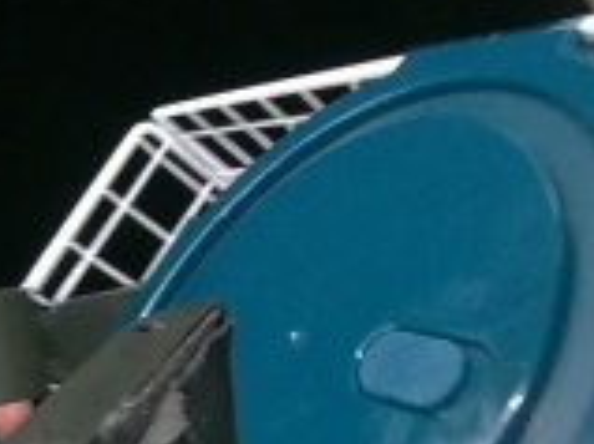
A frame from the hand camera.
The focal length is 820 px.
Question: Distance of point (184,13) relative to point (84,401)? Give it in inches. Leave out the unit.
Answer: 25.9

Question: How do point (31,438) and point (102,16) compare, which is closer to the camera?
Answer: point (31,438)

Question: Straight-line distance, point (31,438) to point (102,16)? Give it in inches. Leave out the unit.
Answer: 26.1

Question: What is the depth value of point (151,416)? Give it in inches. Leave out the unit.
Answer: 3.2

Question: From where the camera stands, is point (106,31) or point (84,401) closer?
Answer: point (84,401)

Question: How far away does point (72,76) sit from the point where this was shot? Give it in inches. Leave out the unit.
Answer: 27.9

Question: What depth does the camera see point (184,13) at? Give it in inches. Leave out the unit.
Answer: 27.9

